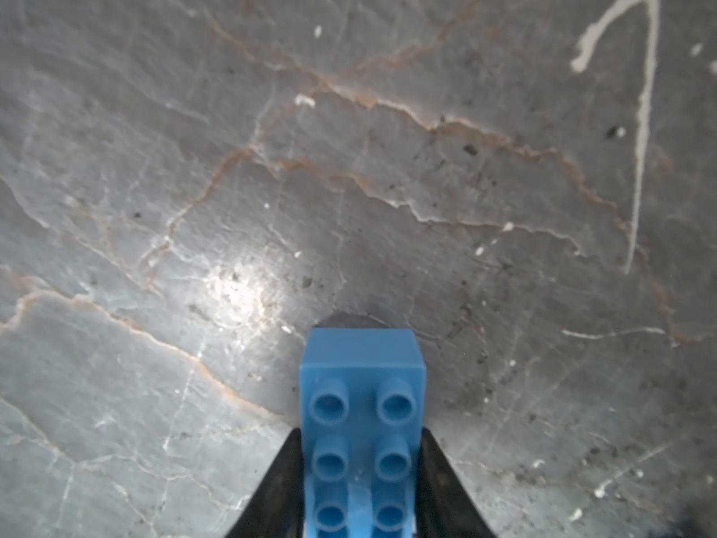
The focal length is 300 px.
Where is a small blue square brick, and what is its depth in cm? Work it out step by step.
Position in the image: (363, 366)
Edge pixels: (302, 433), (421, 433)
Size in the image = 421 - 302 = 119 px
Actual size ≈ 3.2 cm
Distance from the camera = focal length * actual size / size in the image = 300 * 3.2 / 119 = 8.1 cm
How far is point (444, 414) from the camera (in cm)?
9.9
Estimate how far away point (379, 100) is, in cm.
7.4
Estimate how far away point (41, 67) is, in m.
0.070
